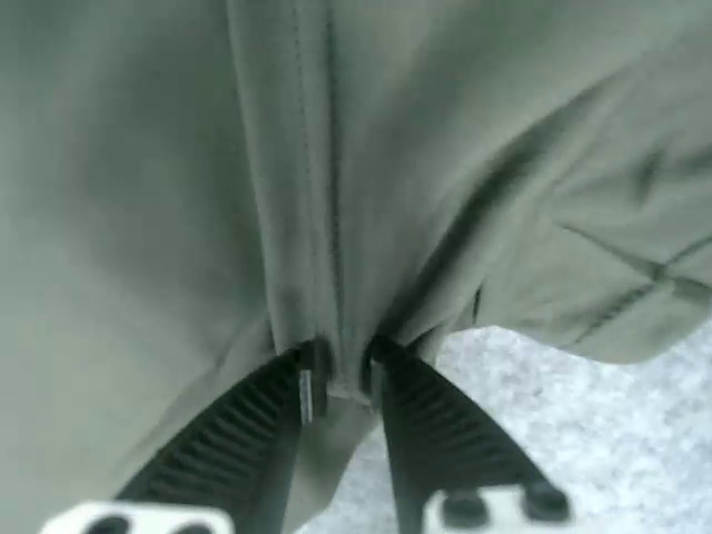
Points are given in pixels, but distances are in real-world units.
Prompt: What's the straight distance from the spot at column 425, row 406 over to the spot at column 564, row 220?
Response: That's roughly 55 mm.

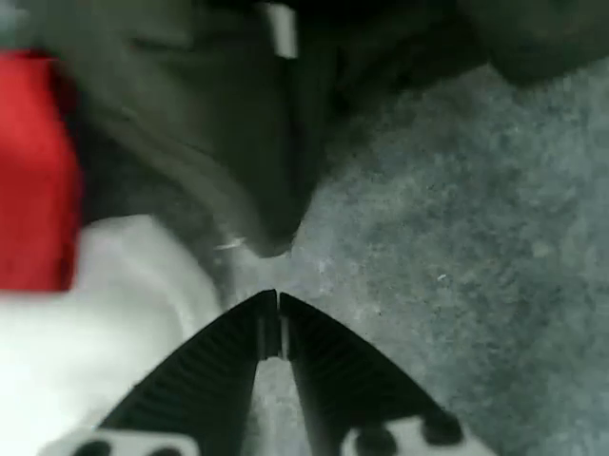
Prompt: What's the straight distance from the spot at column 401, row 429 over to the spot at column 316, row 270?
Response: That's roughly 99 mm.

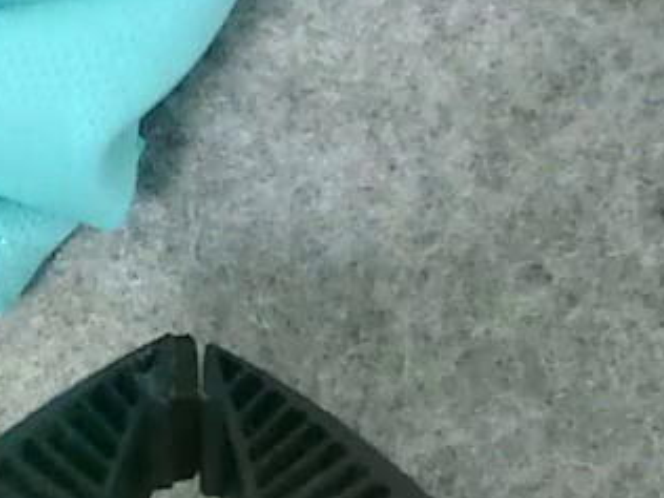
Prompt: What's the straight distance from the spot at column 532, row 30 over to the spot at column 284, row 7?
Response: That's roughly 36 mm.

